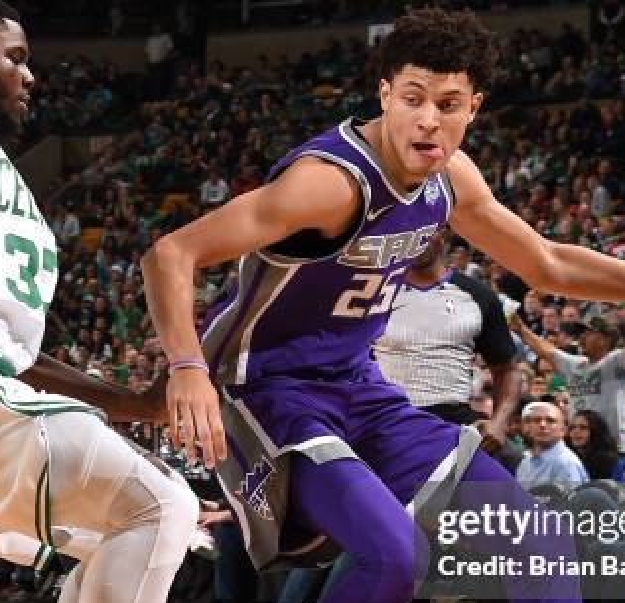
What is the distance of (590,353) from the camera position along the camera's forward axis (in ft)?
35.4

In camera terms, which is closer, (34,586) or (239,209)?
(239,209)

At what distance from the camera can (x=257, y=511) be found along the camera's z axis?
4.32 meters

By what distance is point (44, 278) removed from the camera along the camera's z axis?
4059 mm

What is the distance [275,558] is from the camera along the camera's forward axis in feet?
14.4

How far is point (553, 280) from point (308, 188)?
870mm

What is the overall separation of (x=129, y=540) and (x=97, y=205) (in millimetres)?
23519

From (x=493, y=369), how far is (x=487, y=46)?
344 cm

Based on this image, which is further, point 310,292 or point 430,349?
point 430,349

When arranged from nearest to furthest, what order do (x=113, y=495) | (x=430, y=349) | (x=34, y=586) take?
(x=113, y=495) < (x=430, y=349) < (x=34, y=586)

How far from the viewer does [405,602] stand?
416 centimetres

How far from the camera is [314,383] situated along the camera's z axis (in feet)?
14.5

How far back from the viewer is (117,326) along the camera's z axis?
66.3 feet

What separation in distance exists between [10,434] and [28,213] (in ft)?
1.80

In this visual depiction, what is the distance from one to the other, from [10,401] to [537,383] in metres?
7.35

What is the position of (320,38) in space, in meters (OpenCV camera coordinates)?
(0.13, -4.29, 30.21)

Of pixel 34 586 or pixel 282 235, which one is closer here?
pixel 282 235

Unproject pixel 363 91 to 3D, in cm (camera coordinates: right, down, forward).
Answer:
(72, -295, 2602)

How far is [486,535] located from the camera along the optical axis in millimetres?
4341

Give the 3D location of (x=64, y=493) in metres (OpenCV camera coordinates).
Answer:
(-0.51, 0.39, 3.76)

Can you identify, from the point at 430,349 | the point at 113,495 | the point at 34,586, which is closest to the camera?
the point at 113,495

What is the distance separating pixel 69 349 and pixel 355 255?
52.5 feet

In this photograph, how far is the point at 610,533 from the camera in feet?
26.1
